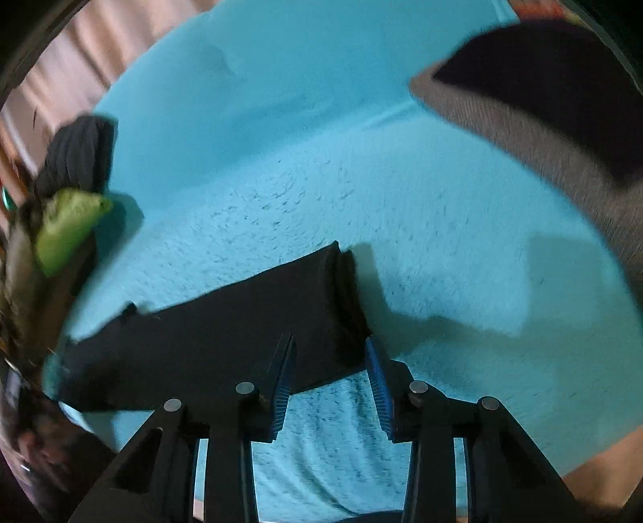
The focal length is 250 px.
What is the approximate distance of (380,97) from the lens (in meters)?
0.408

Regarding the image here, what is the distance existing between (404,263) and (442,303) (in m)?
0.051

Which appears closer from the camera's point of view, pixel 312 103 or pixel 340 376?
pixel 340 376

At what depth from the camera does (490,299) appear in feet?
0.516

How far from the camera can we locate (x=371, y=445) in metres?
0.131

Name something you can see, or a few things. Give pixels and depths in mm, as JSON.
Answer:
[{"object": "pants", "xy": [225, 322], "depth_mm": 227}]

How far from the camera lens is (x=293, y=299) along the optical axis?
0.693ft

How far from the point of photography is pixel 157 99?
0.382 m

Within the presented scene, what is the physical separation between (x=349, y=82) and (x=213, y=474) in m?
0.570

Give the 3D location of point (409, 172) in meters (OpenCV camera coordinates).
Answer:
(0.105, -0.132, 0.284)

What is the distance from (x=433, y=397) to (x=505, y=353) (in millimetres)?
107

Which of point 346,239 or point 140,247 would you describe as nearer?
point 346,239

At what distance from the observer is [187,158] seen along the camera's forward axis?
492 mm

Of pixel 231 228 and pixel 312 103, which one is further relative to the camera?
pixel 312 103

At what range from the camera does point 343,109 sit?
0.432m

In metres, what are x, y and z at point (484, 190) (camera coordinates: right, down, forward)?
(0.173, -0.094, 0.220)

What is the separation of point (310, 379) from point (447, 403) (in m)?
0.119

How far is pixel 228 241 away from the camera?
0.324m
